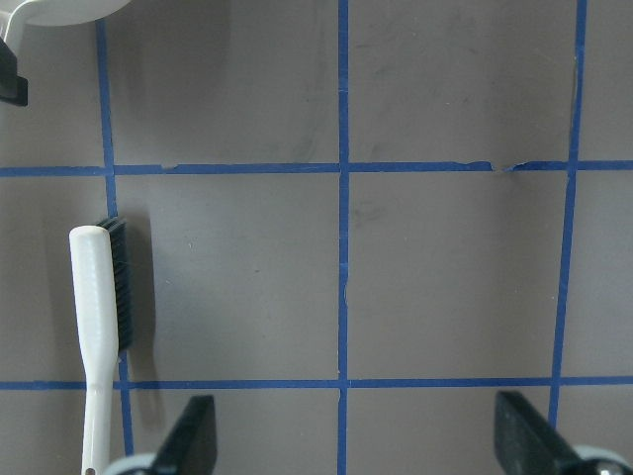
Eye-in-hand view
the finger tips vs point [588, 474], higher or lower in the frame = higher
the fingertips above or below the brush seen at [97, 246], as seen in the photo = below
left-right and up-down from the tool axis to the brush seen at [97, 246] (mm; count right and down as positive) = (-221, -24)
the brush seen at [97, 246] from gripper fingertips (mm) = 354
